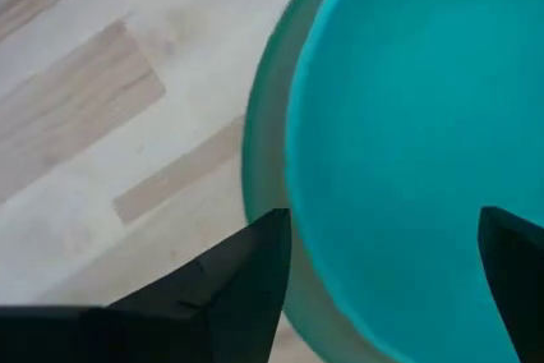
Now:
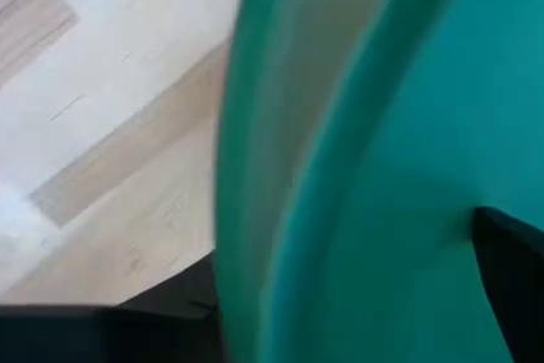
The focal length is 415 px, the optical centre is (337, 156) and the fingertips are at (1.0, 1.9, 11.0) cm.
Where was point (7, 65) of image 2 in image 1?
[119, 117]
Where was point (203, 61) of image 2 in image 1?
[234, 121]
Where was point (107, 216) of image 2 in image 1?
[160, 217]
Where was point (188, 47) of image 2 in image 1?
[227, 112]
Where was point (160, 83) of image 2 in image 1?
[210, 130]
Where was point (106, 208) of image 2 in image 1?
[161, 211]
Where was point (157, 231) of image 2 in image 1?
[190, 229]
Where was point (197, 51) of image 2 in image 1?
[232, 114]
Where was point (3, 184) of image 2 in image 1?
[99, 190]
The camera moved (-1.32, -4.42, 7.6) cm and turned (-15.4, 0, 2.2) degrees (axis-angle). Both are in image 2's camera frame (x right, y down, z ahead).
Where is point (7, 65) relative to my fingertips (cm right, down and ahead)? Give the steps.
Match in image 1: (119, 117)
Lens distortion: small
Without the rotation = (119, 117) rotated by (15.4, 0, -2.2) degrees = (102, 8)
Shift in x = 102 - 7 = 95 px
Pixels from centre = 102 - 337 = -235 px
Depth = (focal length * move right - pixels from centre * move ahead) / shift = (415 * (-1.32) - (-235) * 7.6) / 95 = (-547.8 - (-1786)) / 95 = 1238.2 / 95 = 13.0 cm
Right of the camera: about -10.5 cm
Down from the camera: about -2.9 cm
Offset = (right, down, depth) - fingertips = (-10.5, -2.9, 13.0) - (1.0, 1.9, 11.0) = (-11.5, -4.8, 2.0) cm
If I closed now, would that point be between the fingertips? no
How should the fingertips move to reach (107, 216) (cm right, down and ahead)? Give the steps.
Match in image 1: (160, 217)
Lens distortion: small
Without the rotation = (160, 217) rotated by (15.4, 0, -2.2) degrees = (161, 112)
Shift in y = 112 - 216 = -104 px
Pixels from centre = 112 - 156 = -44 px
Depth = (focal length * move down - pixels from centre * move ahead) / shift = (415 * (-4.42) - (-44) * 7.6) / (-104) = (-1834.3 - (-334.4)) / (-104) = -1499.9 / (-104) = 14.4 cm
Right of the camera = (x - centre x) * depth / focal length = (107 - 337) * 14.4 / 415 = -8.0 cm
Down from the camera = (y - centre y) * depth / focal length = (216 - 156) * 14.4 / 415 = 2.1 cm
Offset = (right, down, depth) - fingertips = (-8.0, 2.1, 14.4) - (1.0, 1.9, 11.0) = (-9.0, 0.2, 3.4) cm
If I closed now, would that point be between the fingertips? no
